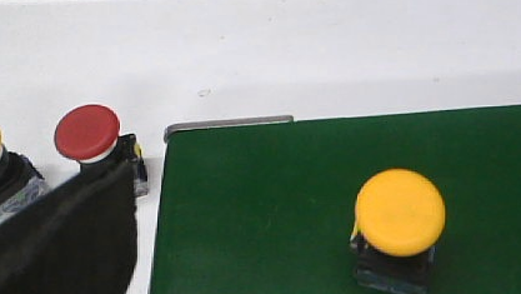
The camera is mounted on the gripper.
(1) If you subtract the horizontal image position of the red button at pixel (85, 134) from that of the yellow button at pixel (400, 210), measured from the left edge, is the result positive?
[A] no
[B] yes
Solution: B
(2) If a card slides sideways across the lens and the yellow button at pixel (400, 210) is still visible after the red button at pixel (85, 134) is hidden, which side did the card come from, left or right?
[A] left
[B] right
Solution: A
